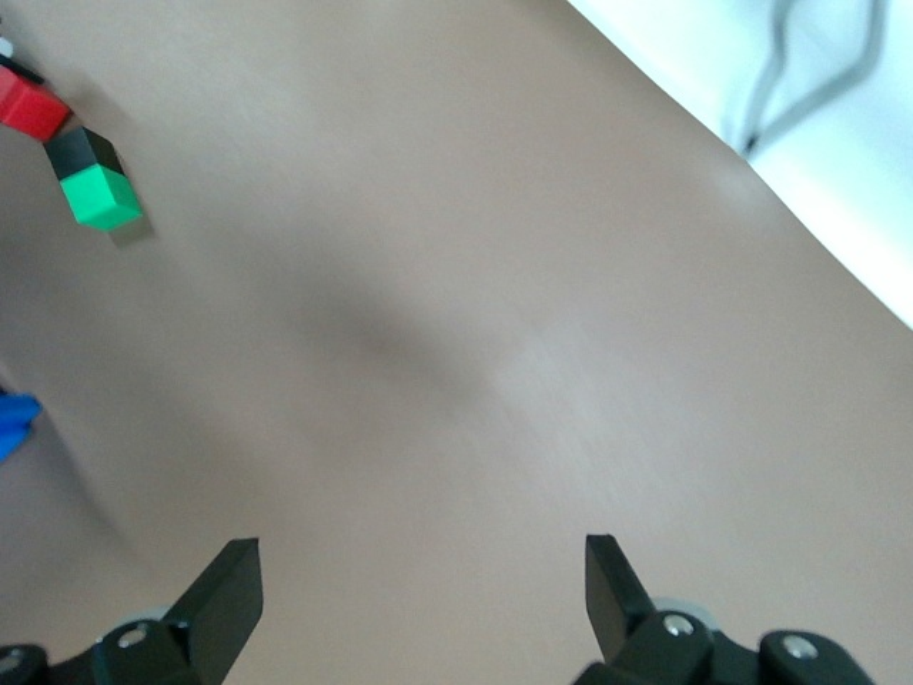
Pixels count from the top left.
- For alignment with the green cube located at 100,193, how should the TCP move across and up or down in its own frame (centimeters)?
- 26.5 cm left; 14.6 cm up
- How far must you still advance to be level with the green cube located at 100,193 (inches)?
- 11.1 in
